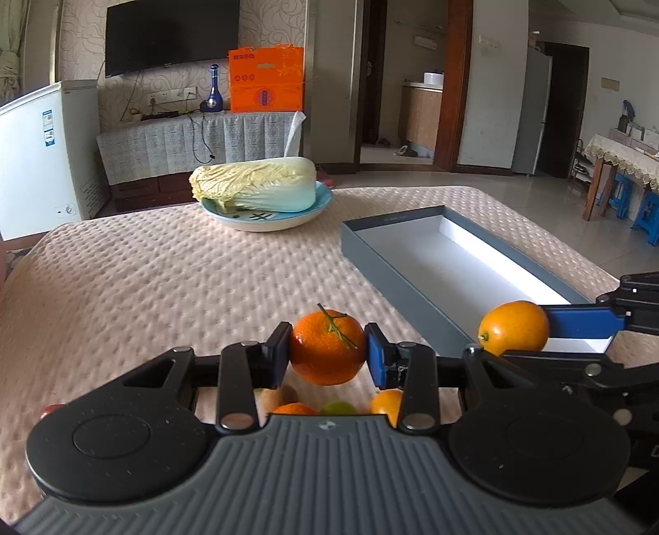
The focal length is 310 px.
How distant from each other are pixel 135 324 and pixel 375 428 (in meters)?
0.284

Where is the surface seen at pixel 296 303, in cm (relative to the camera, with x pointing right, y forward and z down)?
(-3.2, 30.2, 4.5)

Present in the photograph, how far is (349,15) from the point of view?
65.86 inches

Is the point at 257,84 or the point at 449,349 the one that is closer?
the point at 449,349

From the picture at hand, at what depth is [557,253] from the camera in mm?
413

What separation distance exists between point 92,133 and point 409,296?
6.778ft

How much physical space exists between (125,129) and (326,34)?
1452 mm

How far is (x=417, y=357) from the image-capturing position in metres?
0.098

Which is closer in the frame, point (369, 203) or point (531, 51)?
point (369, 203)

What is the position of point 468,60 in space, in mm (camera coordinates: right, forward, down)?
(1213, 2055, -1719)

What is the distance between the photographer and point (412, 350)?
107 millimetres

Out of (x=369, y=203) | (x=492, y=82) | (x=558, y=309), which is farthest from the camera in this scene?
(x=492, y=82)

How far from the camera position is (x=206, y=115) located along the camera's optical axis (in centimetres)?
150.3

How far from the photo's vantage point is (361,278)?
1.123ft

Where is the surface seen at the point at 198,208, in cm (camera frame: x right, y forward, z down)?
(-22.2, 48.9, -8.5)

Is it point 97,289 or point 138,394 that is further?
point 97,289

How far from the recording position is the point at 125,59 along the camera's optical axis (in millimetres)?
1346

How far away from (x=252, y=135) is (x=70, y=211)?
3.804 feet

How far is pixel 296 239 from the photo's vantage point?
413mm

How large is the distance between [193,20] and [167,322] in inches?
80.41

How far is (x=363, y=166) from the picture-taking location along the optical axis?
2455 mm

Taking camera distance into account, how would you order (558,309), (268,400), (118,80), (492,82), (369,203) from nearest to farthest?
(558,309), (268,400), (369,203), (118,80), (492,82)

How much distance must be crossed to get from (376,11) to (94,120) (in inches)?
120.93
